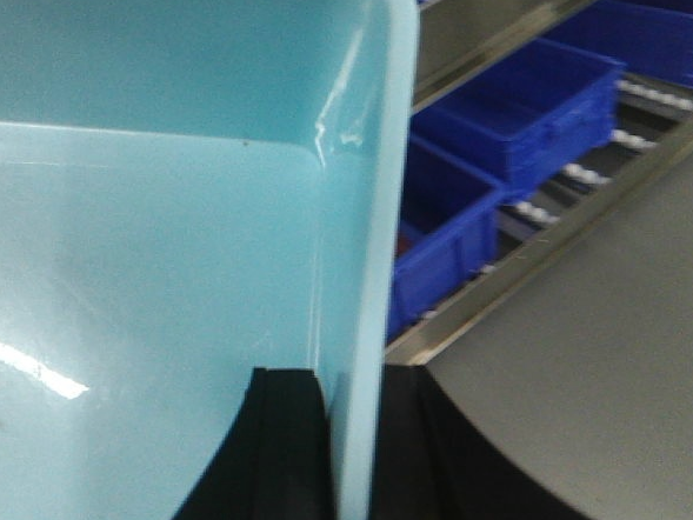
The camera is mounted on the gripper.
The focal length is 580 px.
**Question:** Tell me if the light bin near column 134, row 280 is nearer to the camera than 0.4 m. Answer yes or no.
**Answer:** yes

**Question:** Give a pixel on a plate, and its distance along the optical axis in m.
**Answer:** I can't find the plate in this picture.

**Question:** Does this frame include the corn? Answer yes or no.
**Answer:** no

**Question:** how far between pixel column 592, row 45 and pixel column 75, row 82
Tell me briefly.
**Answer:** Approximately 1.387 m.

